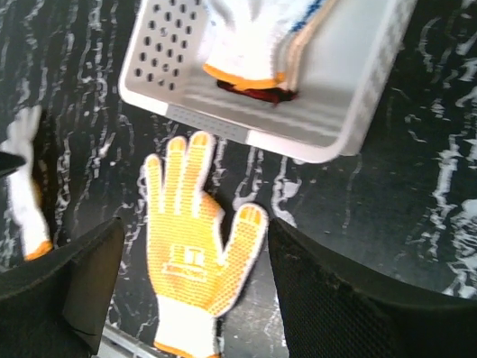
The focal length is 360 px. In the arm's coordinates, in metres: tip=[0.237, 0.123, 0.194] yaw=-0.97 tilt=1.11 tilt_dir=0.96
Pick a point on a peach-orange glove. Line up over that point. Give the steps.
Peach-orange glove: at (197, 277)
Where the gripper would land: (323, 224)
Error right in the image ≈ -0.124 m
Error up in the image ≈ -0.054 m
Image right, in the arm's axes = (cos(yaw), sin(yaw)) = (cos(-0.97), sin(-0.97)) = (0.565, -0.825)
Image up, in the arm's axes = (-sin(yaw), cos(yaw)) = (0.825, 0.565)
Move = error right × image right + error up × image up = -0.124 × (0.565, -0.825) + (-0.054) × (0.825, 0.565) = (-0.115, 0.072) m
Goal = tip + move = (0.237, 0.123) + (-0.115, 0.072) = (0.122, 0.195) m
Distance to move = √((-0.115)² + 0.072²) = 0.136 m
Lined up already (within 0.02 m)? 0.136 ≥ 0.02, so no
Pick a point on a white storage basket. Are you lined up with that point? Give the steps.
White storage basket: at (314, 128)
Where the gripper would land: (323, 224)
Error right in the image ≈ -0.003 m
Error up in the image ≈ 0.081 m
Image right, in the arm's axes = (cos(yaw), sin(yaw)) = (cos(-0.97), sin(-0.97)) = (0.565, -0.825)
Image up, in the arm's axes = (-sin(yaw), cos(yaw)) = (0.825, 0.565)
Move = error right × image right + error up × image up = -0.003 × (0.565, -0.825) + 0.081 × (0.825, 0.565) = (0.065, 0.048) m
Goal = tip + move = (0.237, 0.123) + (0.065, 0.048) = (0.302, 0.171) m
Distance to move = √(0.065² + 0.048²) = 0.081 m
Lined up (within 0.02 m)? 0.081 ≥ 0.02, so no
